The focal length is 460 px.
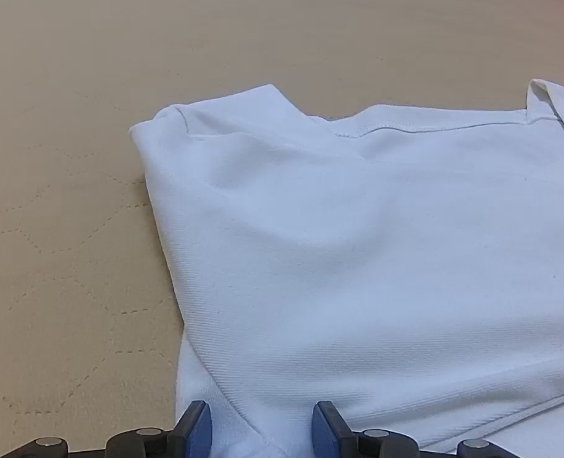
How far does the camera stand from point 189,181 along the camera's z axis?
221mm

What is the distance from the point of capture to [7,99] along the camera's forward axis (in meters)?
0.40

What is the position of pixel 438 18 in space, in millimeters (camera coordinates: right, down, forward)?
(192, -268, 516)

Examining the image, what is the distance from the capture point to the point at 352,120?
31.0 cm

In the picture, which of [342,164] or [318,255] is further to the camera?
[342,164]

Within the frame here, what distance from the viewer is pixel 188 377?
0.556 feet

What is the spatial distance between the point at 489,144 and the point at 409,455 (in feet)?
0.85

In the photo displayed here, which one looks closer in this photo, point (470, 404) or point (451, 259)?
point (470, 404)

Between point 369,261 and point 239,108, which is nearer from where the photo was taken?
point 369,261

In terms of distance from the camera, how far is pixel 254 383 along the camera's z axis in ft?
0.53

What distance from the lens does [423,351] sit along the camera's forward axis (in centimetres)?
17.0

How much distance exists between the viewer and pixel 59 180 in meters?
0.29

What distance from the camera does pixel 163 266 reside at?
0.23m

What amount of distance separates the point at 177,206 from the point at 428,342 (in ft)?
0.41

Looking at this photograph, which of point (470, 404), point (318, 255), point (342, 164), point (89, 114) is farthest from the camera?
point (89, 114)

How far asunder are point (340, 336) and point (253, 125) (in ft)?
0.47

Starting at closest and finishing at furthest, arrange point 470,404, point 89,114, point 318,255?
point 470,404, point 318,255, point 89,114

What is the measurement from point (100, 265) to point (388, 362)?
0.509 feet

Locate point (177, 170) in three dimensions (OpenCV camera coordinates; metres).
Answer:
(-0.051, -0.029, 0.224)

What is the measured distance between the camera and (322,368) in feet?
0.55

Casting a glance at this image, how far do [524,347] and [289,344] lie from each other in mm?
100

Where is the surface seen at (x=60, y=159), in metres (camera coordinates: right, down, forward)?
(-0.158, -0.056, 0.310)

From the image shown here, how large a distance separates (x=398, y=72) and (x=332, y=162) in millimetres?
191
